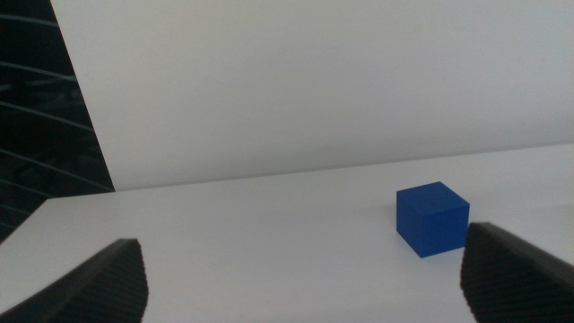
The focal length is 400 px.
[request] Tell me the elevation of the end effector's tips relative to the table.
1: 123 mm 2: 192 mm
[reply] 2
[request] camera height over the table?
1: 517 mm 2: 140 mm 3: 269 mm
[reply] 3
